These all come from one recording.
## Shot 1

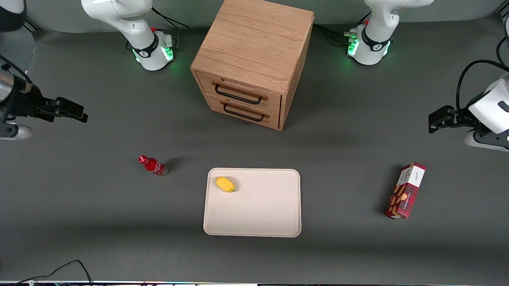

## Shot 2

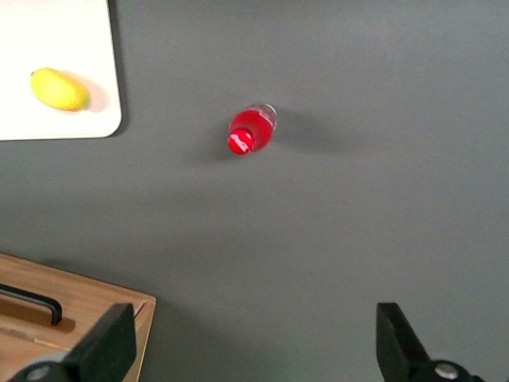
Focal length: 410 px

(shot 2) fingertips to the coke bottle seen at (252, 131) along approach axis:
29.4 cm
